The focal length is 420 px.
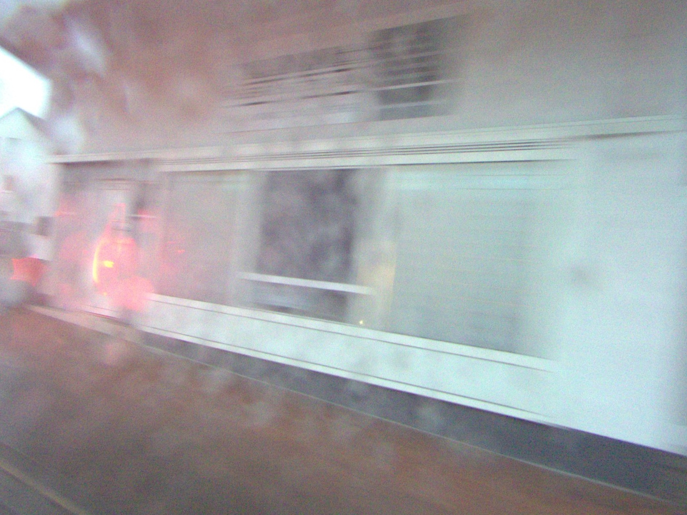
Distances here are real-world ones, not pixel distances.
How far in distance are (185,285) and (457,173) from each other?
11.9 feet

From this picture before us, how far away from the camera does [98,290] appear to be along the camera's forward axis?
6.56 metres

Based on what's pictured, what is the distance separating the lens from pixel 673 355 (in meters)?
3.33

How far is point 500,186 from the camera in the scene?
399cm

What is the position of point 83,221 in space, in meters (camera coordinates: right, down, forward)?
(-4.23, -0.57, 6.68)

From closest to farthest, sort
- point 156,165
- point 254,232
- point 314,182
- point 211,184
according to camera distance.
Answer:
point 314,182 → point 254,232 → point 211,184 → point 156,165

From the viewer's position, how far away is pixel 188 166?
562 centimetres

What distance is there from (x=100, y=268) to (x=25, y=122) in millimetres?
36844

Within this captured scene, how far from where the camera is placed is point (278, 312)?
4.83m

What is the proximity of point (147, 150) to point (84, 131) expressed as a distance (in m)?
1.71

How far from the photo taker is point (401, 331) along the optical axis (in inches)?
165

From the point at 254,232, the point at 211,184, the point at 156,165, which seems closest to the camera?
the point at 254,232

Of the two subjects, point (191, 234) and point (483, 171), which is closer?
point (483, 171)

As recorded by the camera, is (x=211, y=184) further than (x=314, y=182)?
Yes

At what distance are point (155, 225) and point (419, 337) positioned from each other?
3.94m

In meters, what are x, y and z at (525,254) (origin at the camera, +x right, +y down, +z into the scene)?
(1.60, -0.02, 3.83)

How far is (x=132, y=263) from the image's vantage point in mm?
6115

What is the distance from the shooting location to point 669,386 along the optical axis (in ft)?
10.9

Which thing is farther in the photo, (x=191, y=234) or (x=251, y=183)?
(x=191, y=234)

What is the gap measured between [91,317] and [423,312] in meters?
5.27

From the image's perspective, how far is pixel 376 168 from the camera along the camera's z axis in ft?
14.6

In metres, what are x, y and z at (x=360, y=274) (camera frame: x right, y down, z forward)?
(0.18, 0.18, 4.47)

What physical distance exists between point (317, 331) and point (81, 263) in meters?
4.50
